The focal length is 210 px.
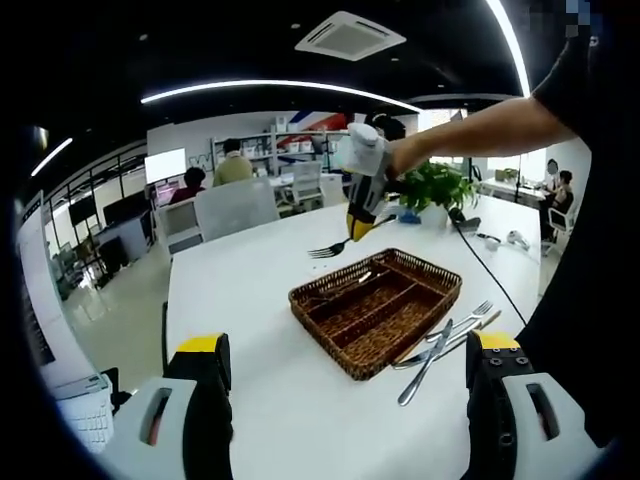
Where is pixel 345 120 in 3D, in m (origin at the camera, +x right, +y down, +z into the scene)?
(0.142, -3.638, 5.322)

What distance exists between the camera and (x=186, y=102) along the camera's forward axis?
2.653 m

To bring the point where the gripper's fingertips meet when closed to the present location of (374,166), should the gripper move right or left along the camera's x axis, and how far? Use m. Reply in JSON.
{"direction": "right", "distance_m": 0.052}

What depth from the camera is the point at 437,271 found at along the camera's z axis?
51.3 centimetres

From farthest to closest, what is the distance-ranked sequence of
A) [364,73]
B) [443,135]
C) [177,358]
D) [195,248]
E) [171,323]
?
[364,73]
[195,248]
[171,323]
[443,135]
[177,358]

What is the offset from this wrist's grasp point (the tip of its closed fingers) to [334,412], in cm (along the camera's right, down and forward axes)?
(-0.7, 19.7, 11.9)

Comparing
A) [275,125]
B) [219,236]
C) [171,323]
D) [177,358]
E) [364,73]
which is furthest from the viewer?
[275,125]

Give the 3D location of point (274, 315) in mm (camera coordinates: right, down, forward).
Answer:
(-152, 159, 452)

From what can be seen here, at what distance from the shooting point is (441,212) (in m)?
0.860

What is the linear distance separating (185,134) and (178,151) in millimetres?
2414

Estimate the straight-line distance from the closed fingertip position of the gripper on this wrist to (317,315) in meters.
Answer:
0.316

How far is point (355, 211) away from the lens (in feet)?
1.224

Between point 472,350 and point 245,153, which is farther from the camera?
point 245,153

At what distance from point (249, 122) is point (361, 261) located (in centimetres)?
521.2

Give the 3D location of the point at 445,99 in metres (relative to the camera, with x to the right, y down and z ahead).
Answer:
(2.562, -3.592, 3.753)

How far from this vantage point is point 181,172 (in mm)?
2075

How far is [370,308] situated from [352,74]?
436.1 cm

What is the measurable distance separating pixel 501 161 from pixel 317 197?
430.1cm

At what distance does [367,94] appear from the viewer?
139.94 inches

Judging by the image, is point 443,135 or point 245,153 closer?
point 443,135

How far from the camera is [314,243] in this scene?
0.815 m

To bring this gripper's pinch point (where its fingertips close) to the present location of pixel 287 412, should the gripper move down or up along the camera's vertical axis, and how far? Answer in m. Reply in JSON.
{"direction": "down", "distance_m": 0.202}

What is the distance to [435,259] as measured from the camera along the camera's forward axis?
2.121ft

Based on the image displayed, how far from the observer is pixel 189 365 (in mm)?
65

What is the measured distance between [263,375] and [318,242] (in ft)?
1.882

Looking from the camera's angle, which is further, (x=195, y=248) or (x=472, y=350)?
(x=195, y=248)

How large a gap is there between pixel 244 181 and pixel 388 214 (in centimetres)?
82.0
